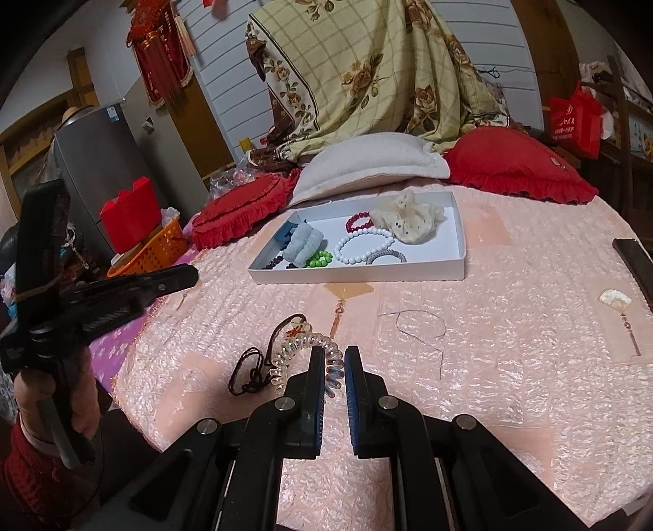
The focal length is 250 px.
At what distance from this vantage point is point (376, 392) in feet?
0.289

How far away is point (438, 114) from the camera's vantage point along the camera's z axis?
2.623 feet

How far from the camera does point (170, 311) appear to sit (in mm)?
481

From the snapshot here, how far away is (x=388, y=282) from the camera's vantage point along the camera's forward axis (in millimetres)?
328

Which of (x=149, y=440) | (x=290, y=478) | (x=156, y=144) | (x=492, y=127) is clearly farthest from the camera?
(x=156, y=144)

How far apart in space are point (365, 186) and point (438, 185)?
17.8cm

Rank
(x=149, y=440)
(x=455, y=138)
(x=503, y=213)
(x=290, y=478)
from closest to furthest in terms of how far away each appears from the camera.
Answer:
(x=290, y=478), (x=149, y=440), (x=503, y=213), (x=455, y=138)

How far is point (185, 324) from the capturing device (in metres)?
0.418

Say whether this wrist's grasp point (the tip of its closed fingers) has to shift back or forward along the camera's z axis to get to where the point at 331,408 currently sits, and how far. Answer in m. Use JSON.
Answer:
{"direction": "forward", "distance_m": 0.094}

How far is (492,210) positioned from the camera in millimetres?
368

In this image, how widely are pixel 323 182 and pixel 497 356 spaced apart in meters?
0.532

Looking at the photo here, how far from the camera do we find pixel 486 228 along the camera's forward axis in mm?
338

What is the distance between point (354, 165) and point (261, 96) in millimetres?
1023

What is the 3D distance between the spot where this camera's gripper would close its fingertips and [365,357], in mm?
136

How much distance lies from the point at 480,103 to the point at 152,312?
136.1cm

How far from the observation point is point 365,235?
0.428 metres

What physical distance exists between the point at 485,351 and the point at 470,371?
0.093 ft

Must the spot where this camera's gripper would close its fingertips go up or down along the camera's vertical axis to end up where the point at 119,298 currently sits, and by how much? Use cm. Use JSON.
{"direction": "up", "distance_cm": 3.2}

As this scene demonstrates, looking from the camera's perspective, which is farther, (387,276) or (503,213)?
(503,213)

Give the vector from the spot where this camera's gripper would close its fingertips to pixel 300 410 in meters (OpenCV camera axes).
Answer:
(-0.011, 0.003, -0.052)

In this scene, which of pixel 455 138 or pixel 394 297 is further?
pixel 455 138

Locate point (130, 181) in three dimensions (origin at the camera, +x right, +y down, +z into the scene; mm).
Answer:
(-1263, -690, 1120)

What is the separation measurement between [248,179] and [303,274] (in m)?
0.891

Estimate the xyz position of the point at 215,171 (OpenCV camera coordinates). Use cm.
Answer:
(-75.6, -79.2, 143.0)

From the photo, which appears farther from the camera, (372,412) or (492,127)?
(492,127)

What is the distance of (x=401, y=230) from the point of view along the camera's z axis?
37.0cm

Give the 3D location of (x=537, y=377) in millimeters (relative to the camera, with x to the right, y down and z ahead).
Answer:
(194, 81, 164)
